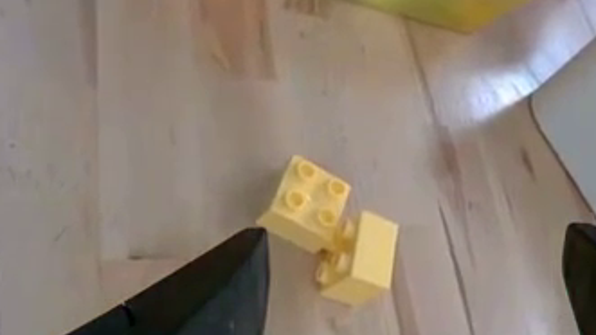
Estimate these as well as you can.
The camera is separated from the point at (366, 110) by 328 millimeters.
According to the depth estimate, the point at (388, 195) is 310 millimeters from the camera.
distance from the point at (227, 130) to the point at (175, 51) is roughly 47 millimeters
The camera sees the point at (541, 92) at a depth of 387 millimeters.
